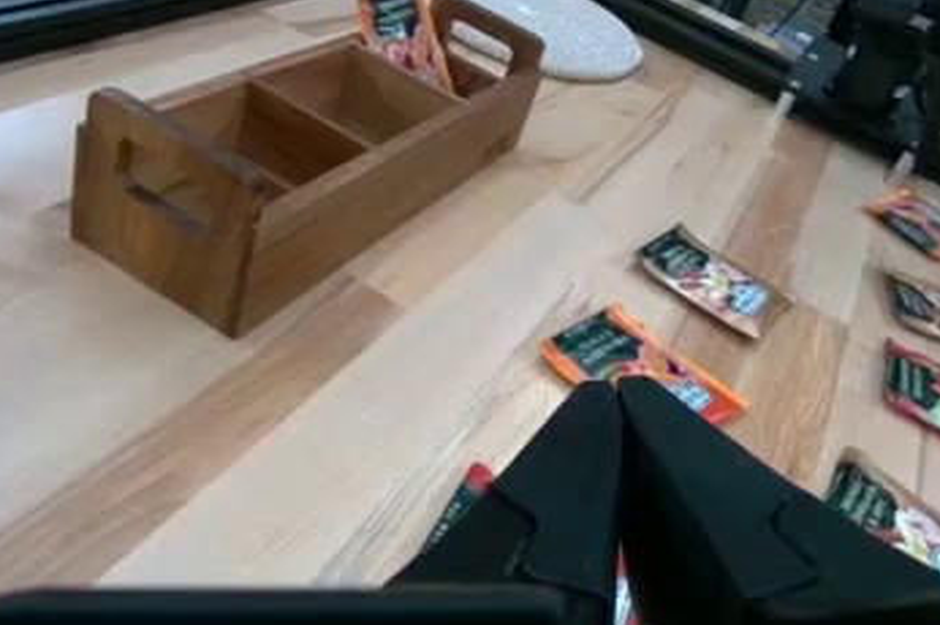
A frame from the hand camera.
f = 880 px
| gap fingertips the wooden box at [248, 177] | 8.1 in |
